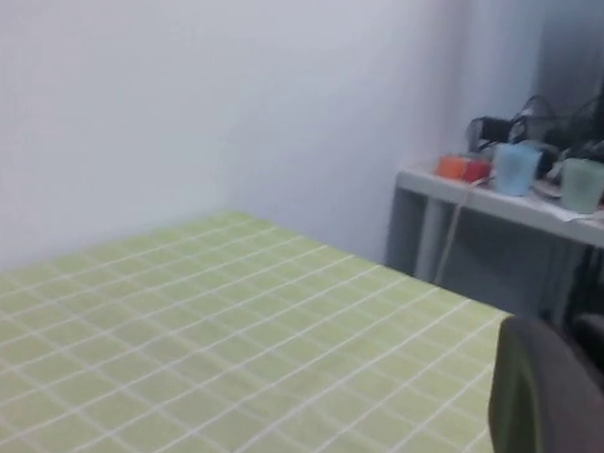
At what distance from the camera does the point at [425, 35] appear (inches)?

About 51.9 inches.

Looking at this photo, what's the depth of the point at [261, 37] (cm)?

Maybe 97.5 centimetres.

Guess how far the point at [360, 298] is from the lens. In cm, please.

It's 82.1 centimetres away.

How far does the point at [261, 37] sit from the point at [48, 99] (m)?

About 0.328 metres apart.

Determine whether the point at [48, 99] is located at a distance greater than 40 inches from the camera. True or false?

False

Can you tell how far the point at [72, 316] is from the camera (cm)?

The point at [72, 316] sits about 69.6 centimetres away.

